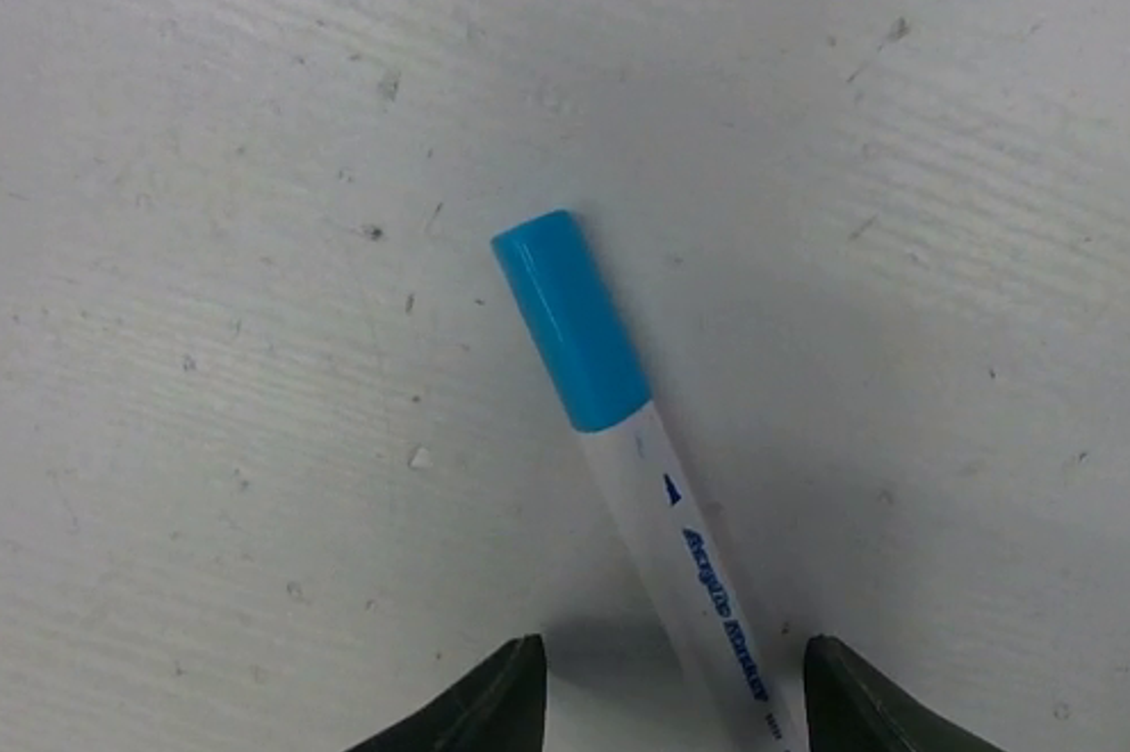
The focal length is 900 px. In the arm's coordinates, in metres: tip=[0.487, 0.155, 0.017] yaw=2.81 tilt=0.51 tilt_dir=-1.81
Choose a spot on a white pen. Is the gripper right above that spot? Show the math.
White pen: at (709, 607)
Spot straight below the gripper: (672, 602)
Error right in the picture: about 0.006 m
Error up in the picture: about 0.002 m
Picture right, in the arm's axes = (cos(yaw), sin(yaw)) = (cos(2.81), sin(2.81)) = (-0.946, 0.326)
Picture up, in the arm's axes = (-sin(yaw), cos(yaw)) = (-0.326, -0.946)
Move = error right * picture right + error up * picture up = 0.006 * (-0.946, 0.326) + 0.002 * (-0.326, -0.946) = (-0.006, 0.000) m
Target = tip + move = (0.487, 0.155) + (-0.006, 0.000) = (0.481, 0.155) m
Length of the move = sqrt((-0.006)^2 + 0.000^2) = 0.006 m
Lined up (within 0.02 m)? 0.006 < 0.02, so yes
